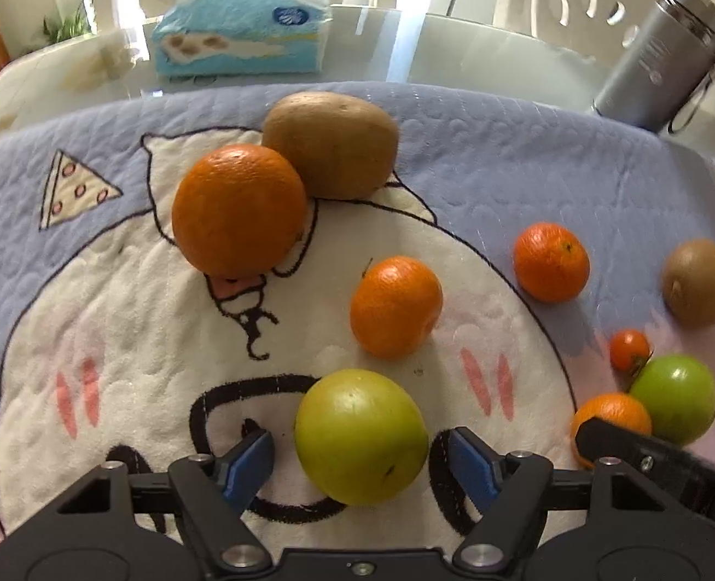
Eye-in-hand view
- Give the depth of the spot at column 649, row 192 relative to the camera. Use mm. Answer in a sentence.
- The spot at column 649, row 192 is at a depth of 256 mm.
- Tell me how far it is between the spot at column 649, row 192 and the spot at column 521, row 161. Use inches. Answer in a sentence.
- Taking depth into account, the spot at column 649, row 192 and the spot at column 521, row 161 are 4.9 in apart.
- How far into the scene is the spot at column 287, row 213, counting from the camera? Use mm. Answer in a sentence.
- The spot at column 287, row 213 has a depth from the camera of 157 mm.
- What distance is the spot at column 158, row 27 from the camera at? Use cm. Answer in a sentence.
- In this image, the depth of the spot at column 158, row 27 is roughly 23.8 cm.
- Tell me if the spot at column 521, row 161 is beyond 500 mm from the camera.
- No.
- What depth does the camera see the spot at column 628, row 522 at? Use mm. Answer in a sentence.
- Along the camera's viewing axis, the spot at column 628, row 522 is 55 mm out.
